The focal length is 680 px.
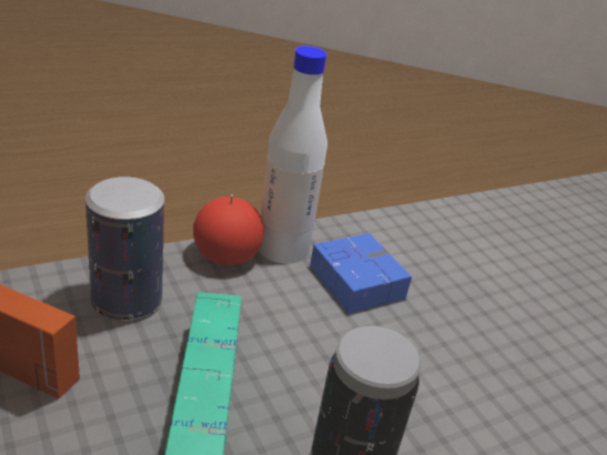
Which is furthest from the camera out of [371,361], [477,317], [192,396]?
[477,317]

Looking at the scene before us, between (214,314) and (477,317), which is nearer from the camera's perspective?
(214,314)

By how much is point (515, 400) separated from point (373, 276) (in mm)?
185

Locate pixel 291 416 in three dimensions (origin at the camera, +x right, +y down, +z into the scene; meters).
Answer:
(-0.010, 0.160, 0.578)

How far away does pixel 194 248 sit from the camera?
0.758 m

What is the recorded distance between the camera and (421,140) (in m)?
2.614

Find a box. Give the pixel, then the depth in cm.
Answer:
(202,403), 52.4 cm

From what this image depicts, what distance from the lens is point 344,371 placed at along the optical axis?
463mm

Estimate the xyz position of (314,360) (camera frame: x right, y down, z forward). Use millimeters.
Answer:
(11, 124, 637)

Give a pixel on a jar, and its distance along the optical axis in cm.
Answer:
(364, 410), 46.3 cm

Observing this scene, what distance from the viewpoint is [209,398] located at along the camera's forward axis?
52.8 centimetres

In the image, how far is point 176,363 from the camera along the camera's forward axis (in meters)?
0.613

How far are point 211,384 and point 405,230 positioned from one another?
1.259 feet

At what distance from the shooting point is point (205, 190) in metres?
2.101

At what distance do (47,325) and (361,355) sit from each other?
24.3 centimetres

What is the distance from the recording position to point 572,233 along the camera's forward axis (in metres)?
0.894

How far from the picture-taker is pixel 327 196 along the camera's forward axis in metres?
2.166

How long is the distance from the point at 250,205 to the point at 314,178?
2.99 inches

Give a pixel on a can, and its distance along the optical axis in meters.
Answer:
(125, 248), 0.598 meters

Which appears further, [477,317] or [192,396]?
[477,317]
